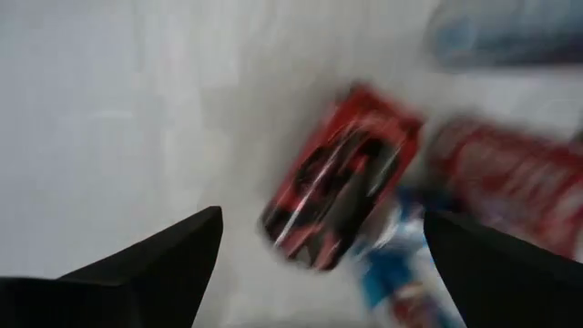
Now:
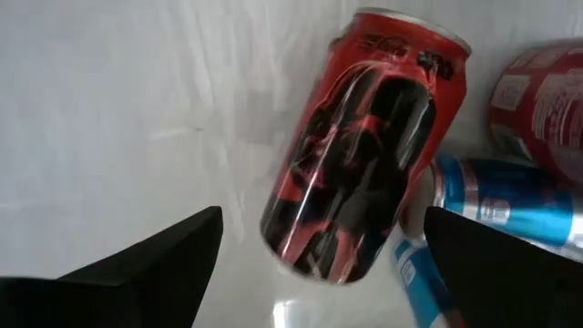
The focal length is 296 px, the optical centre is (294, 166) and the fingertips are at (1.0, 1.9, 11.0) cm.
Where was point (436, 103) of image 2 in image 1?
[401, 154]
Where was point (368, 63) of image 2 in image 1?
[363, 121]
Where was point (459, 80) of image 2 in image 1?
[416, 141]
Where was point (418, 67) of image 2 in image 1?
[395, 129]
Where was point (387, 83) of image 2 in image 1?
[374, 136]
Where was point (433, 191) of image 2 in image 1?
[385, 215]
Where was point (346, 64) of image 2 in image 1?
[347, 119]
